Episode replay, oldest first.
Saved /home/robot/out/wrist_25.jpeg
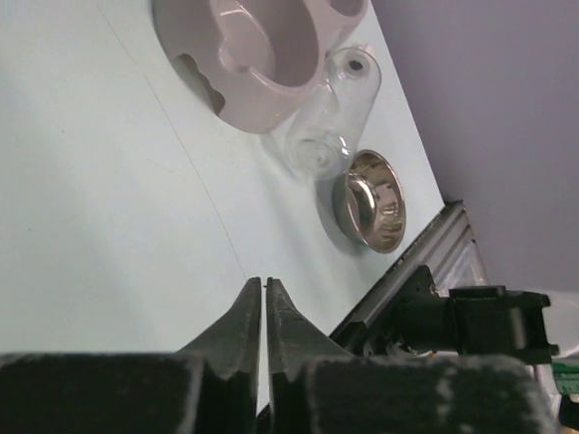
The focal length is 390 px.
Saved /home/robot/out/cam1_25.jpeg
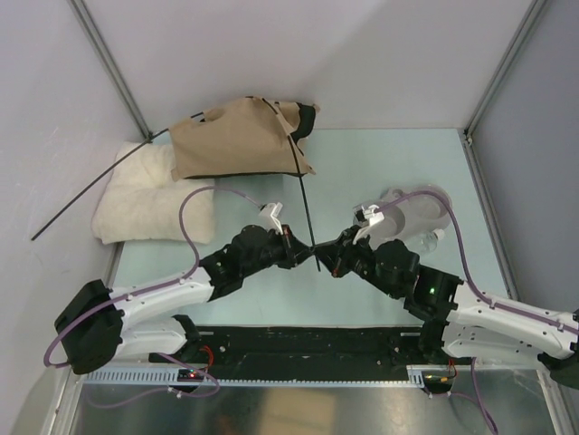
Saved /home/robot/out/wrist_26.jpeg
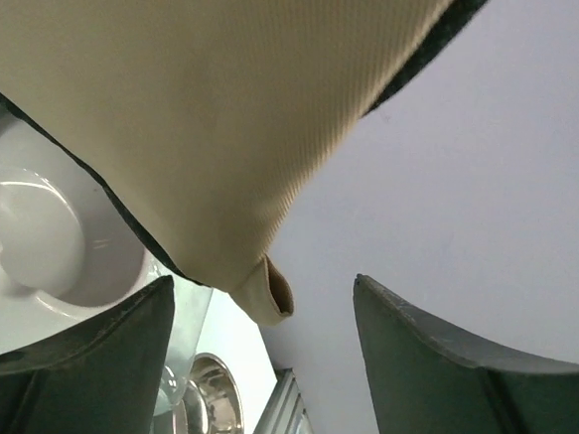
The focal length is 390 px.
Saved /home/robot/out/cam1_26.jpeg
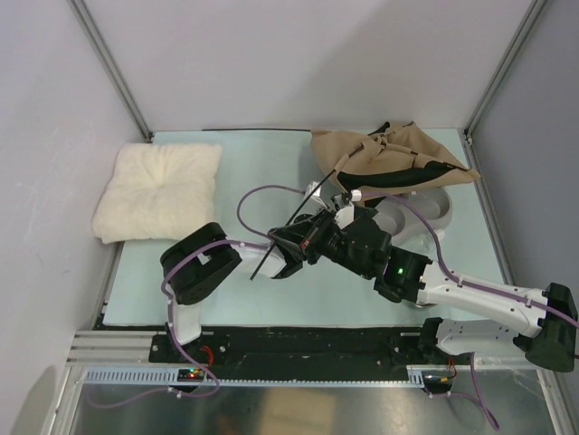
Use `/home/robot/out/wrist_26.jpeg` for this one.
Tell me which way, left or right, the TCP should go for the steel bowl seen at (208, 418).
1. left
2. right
1
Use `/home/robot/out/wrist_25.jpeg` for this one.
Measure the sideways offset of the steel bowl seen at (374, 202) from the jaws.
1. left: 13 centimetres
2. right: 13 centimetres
2
